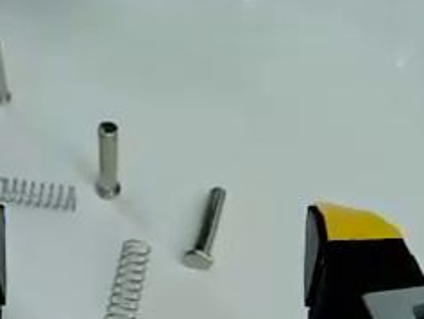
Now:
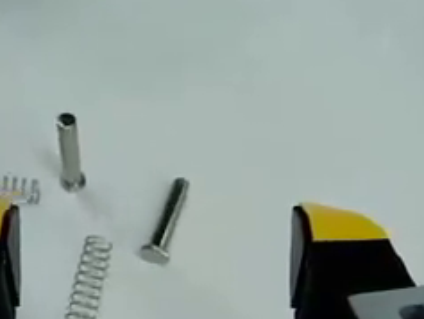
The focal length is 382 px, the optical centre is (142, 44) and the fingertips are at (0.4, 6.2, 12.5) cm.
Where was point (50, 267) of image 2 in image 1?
[88, 270]
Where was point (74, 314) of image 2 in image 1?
[112, 315]
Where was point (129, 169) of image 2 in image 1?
[166, 176]
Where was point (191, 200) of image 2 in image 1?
[227, 207]
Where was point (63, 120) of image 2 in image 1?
[105, 129]
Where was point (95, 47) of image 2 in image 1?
[126, 59]
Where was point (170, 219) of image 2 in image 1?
[211, 226]
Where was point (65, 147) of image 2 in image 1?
[104, 155]
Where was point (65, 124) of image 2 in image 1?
[106, 132]
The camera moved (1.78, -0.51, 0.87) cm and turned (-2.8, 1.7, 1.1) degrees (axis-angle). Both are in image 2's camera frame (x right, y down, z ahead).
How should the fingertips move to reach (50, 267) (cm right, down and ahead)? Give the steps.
In image 1: (88, 270)
Lens distortion: too large to triangulate
Depth by eye ≈ 18.1 cm
Right of the camera ≈ -5.1 cm
Down from the camera ≈ 12.3 cm
From the fingertips = (right, down, depth) - fingertips = (-5.1, 12.3, 18.1) - (0.4, 6.2, 12.5) = (-5.5, 6.1, 5.6) cm
Would closing now pinch that exact spot? no
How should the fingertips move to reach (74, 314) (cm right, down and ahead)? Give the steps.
In image 1: (112, 315)
Lens distortion: too large to triangulate
Depth by eye ≈ 15.8 cm
Right of the camera ≈ -3.5 cm
Down from the camera ≈ 13.8 cm
From the fingertips = (right, down, depth) - fingertips = (-3.5, 13.8, 15.8) - (0.4, 6.2, 12.5) = (-3.9, 7.6, 3.3) cm
Would closing now pinch that exact spot? no
